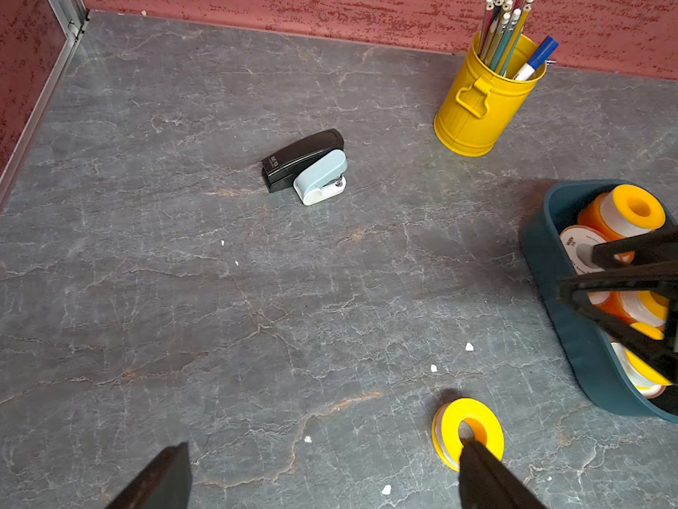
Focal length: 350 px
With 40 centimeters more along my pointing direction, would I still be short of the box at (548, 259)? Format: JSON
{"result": false}

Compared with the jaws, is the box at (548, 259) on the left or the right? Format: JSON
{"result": "right"}

